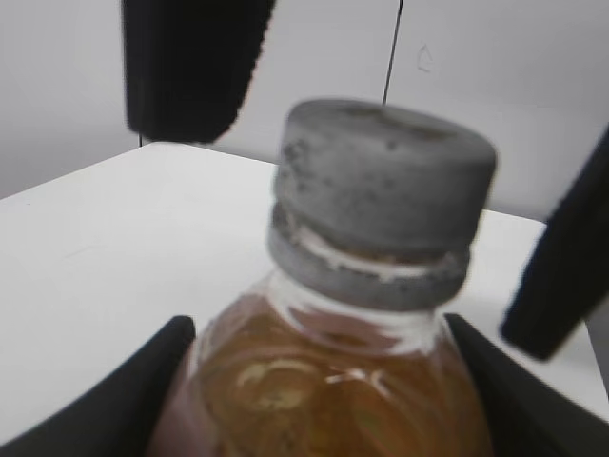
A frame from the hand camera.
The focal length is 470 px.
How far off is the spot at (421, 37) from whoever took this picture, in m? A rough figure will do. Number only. 0.55
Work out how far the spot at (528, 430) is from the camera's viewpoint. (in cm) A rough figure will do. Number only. 7
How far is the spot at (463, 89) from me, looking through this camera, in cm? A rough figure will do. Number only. 56
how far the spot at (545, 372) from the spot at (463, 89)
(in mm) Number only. 345
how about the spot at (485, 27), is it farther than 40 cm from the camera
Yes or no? yes
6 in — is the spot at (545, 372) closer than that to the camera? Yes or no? no
